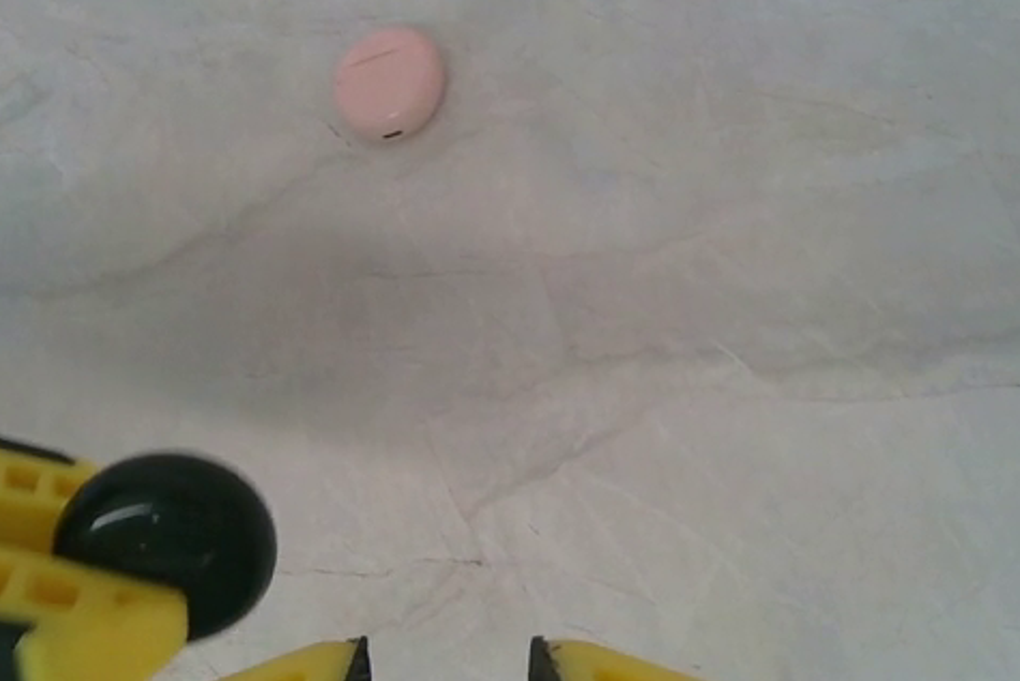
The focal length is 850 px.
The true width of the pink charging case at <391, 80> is 5.0cm.
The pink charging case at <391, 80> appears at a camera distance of 35.1cm.
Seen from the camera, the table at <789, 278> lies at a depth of 29.0cm.
